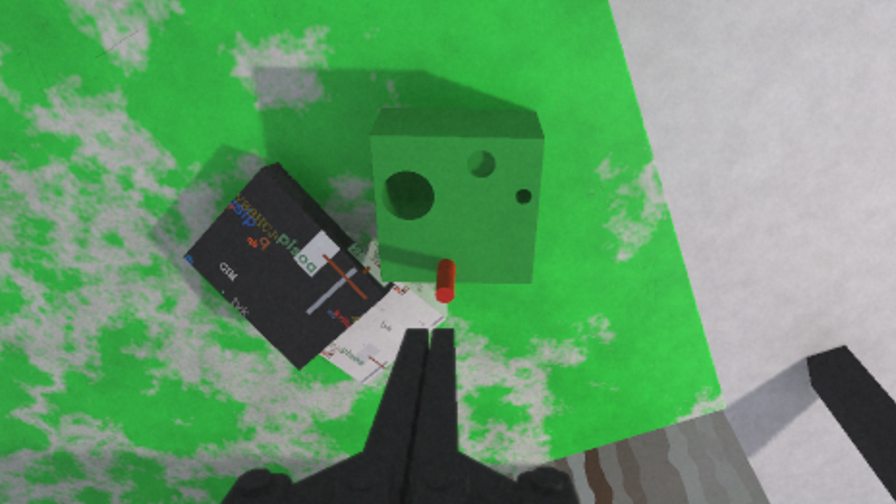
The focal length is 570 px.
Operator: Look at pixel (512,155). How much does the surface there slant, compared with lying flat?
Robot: 0 degrees
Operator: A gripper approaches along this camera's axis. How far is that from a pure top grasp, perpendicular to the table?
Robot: 30 degrees
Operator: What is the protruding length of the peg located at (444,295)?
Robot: 4.2cm
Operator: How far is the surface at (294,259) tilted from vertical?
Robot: 74 degrees
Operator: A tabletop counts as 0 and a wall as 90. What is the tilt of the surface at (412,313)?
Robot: 0 degrees
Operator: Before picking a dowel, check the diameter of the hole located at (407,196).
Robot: 4.1cm
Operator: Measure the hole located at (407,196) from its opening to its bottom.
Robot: 4.0cm
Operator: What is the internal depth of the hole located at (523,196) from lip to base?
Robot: 1.5cm
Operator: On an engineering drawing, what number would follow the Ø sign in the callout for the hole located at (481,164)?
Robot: 2.1cm
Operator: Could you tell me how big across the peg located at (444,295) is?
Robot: 1.5cm
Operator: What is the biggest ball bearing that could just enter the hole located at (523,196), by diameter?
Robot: 1.3cm
